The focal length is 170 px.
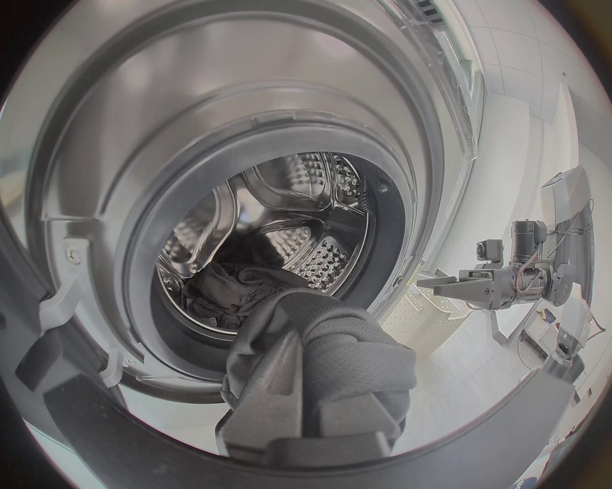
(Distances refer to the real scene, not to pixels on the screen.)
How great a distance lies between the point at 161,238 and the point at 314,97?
0.107m

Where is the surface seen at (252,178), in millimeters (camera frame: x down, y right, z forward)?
(-141, -114, 334)

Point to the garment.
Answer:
(343, 357)

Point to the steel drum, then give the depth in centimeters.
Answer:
(288,223), 44.8 centimeters

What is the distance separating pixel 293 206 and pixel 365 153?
1.117 ft

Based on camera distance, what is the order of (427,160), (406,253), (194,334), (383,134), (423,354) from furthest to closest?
(423,354), (406,253), (194,334), (427,160), (383,134)

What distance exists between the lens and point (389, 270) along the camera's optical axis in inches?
9.11

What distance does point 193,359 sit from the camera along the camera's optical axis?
132mm

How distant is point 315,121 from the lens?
0.075m

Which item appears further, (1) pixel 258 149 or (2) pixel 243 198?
(2) pixel 243 198

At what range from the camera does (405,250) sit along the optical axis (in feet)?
0.701

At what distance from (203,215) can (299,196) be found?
0.800 ft

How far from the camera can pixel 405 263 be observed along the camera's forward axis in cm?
25.2

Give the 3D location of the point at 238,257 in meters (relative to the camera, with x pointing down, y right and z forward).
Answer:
(0.034, -0.171, 0.406)

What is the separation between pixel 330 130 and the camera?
3.19 inches

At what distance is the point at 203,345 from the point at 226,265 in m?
0.203

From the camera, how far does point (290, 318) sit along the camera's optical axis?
85mm

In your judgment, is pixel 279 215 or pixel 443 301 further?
pixel 443 301

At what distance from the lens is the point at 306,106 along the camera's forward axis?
0.234 feet
